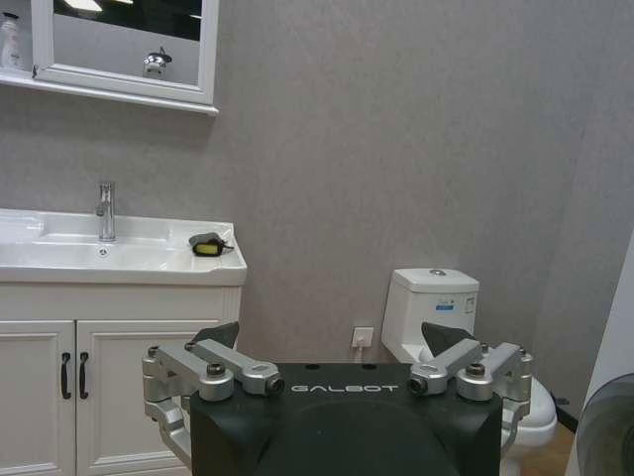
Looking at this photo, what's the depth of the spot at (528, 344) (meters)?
1.913 meters.
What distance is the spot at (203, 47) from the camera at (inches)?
45.4 inches.
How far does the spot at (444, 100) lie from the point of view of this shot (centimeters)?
154.2 centimeters.
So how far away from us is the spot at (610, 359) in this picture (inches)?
40.1 inches.
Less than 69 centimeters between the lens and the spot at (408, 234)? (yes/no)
No.
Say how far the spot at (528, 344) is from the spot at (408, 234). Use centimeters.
90.8 centimeters.
